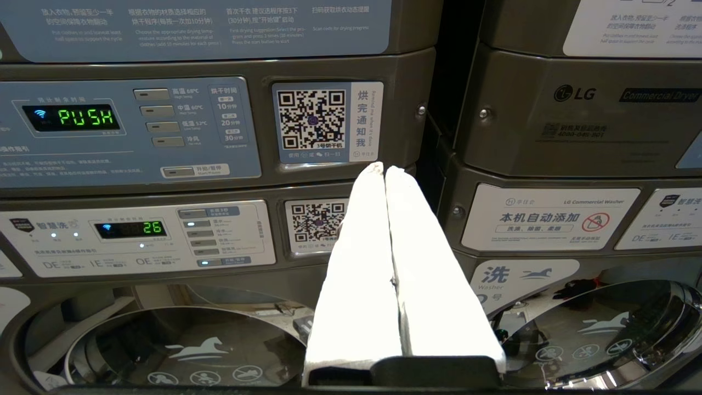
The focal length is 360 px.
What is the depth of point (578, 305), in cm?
61.0
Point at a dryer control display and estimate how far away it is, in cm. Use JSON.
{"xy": [125, 240], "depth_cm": 40.9}
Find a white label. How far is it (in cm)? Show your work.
Location: (522, 218)
Edge pixels: (468, 216), (620, 221)
Span in the image = sqrt((620 - 468)^2 + (221 - 216)^2) = 152 px
Real span ≈ 19.3 cm
Depth = focal length * real span / span in the image = 360 * 19.3 / 152 = 45.7 cm
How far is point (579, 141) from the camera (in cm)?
37.1
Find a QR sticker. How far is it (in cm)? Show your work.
Location: (310, 107)
Edge pixels: (279, 120), (346, 118)
Span in the image = sqrt((346 - 279)^2 + (120 - 118)^2) = 67 px
Real span ≈ 6.3 cm
Depth = focal length * real span / span in the image = 360 * 6.3 / 67 = 33.9 cm
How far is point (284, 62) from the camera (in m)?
0.299
